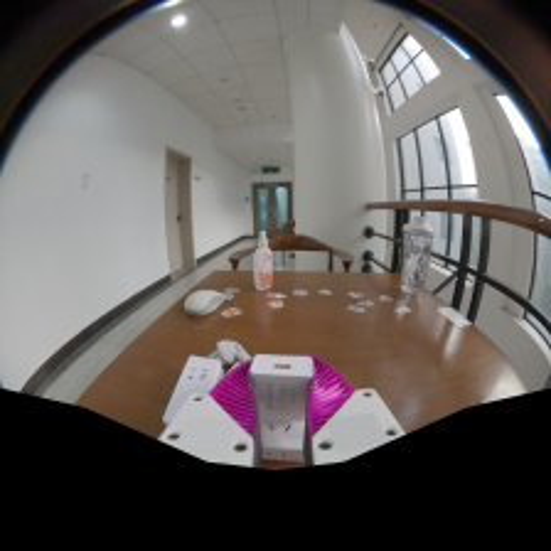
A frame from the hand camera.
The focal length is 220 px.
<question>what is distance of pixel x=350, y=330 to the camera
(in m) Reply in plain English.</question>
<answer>Looks like 0.4 m.</answer>
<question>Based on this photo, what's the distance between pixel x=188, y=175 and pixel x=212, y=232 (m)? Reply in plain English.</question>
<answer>roughly 1.6 m</answer>
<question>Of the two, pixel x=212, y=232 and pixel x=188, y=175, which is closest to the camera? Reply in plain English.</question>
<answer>Pixel x=188, y=175 sits closer.</answer>
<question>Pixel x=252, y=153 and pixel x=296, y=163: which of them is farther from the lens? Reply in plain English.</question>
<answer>Pixel x=252, y=153 is farther.</answer>
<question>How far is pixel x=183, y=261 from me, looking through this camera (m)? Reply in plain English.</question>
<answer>Its depth is about 3.8 m.</answer>
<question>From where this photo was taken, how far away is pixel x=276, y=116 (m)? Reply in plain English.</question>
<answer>I'd say 4.0 m.</answer>
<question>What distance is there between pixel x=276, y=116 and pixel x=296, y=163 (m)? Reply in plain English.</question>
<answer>Around 3.4 m, point to point.</answer>
